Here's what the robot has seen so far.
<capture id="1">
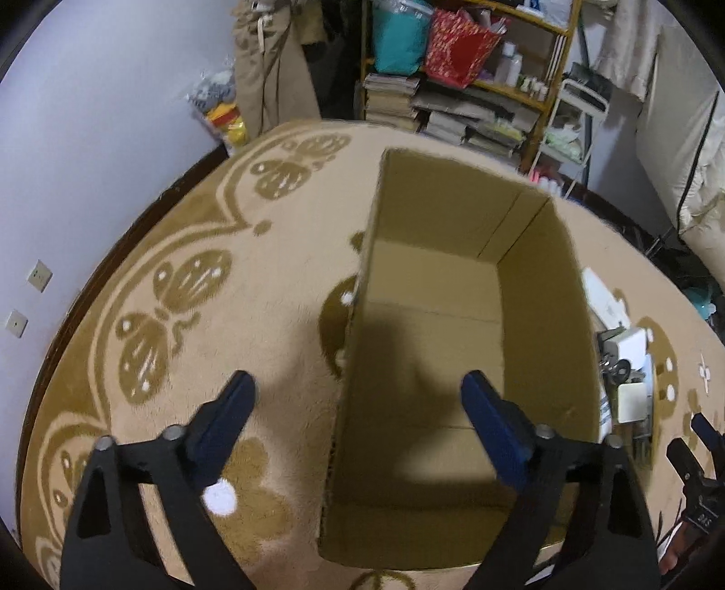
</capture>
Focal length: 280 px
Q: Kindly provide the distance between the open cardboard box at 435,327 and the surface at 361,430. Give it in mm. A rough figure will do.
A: 107
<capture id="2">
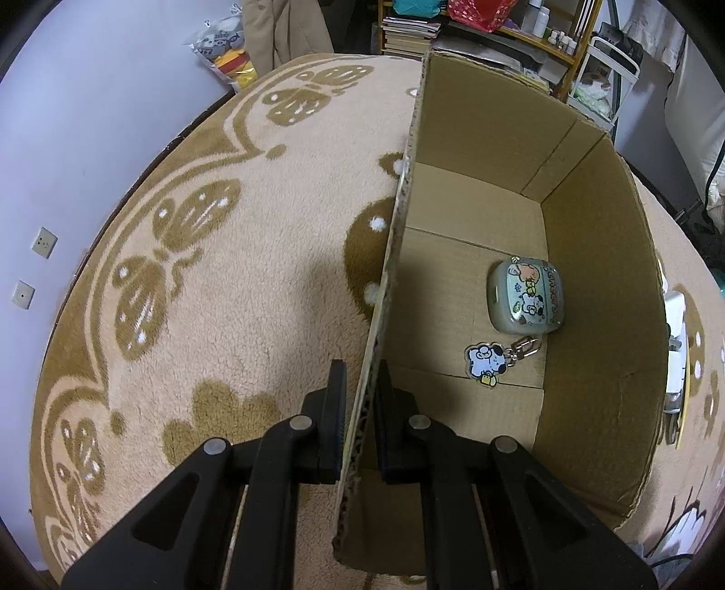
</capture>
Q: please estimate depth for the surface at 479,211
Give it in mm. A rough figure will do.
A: 204
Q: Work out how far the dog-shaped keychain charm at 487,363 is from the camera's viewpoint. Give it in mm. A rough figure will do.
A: 171
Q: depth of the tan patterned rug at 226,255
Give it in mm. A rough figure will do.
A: 209
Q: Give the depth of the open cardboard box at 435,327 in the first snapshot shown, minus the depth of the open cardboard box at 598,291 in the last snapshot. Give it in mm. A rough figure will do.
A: 107
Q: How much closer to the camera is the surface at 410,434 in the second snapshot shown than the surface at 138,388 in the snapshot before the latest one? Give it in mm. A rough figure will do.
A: 132
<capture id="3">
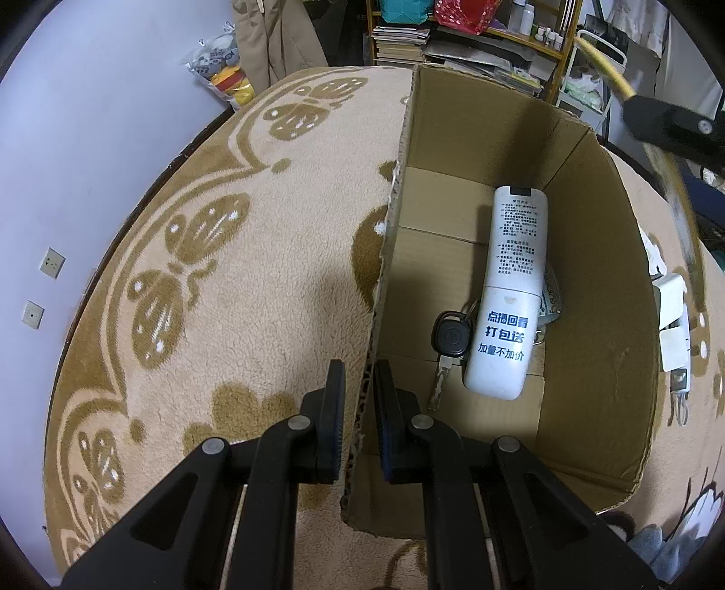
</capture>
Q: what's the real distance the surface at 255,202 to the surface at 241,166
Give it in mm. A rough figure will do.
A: 72
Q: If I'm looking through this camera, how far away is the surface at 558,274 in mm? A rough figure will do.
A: 178
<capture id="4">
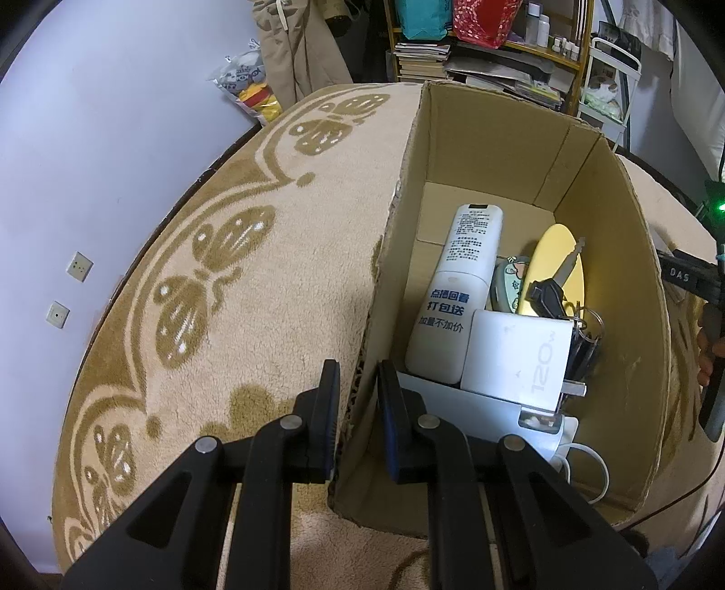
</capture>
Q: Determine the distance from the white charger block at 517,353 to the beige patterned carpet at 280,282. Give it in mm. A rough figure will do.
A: 188
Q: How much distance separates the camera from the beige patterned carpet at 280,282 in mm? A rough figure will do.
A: 234
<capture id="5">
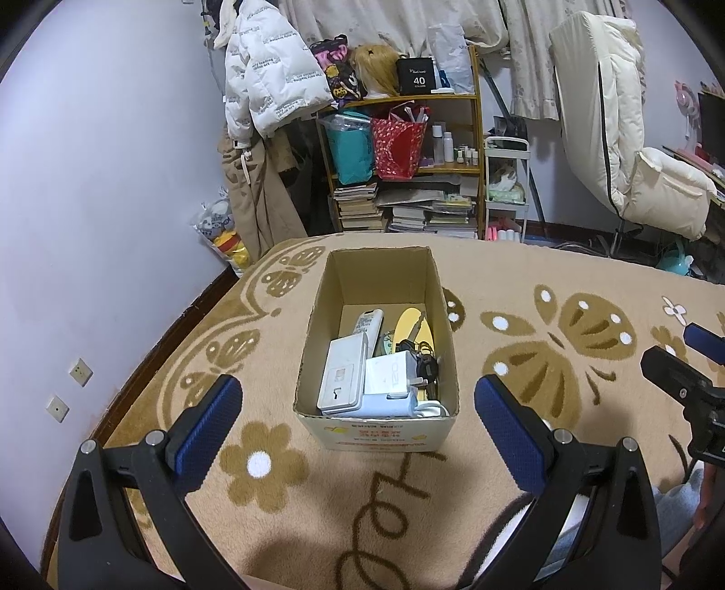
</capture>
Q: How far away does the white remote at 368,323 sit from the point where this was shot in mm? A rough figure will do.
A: 388
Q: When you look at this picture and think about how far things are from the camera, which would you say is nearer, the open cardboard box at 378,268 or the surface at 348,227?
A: open cardboard box at 378,268
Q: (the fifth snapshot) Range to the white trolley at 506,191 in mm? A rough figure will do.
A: 1002
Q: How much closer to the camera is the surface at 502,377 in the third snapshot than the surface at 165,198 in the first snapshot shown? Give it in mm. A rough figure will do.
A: 732
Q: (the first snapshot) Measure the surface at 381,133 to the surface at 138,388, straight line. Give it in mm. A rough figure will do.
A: 500
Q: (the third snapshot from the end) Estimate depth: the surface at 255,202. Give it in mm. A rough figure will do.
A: 253
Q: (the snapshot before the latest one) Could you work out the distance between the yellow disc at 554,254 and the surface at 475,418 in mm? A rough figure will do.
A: 121
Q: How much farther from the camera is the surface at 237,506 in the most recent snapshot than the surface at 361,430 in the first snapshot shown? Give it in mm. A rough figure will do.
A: 37
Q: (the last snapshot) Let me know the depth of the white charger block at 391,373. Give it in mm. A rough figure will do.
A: 298
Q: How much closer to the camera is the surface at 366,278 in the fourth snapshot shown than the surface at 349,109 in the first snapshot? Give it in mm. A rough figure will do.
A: 737
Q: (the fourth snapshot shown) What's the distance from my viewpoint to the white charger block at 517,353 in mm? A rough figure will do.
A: 132
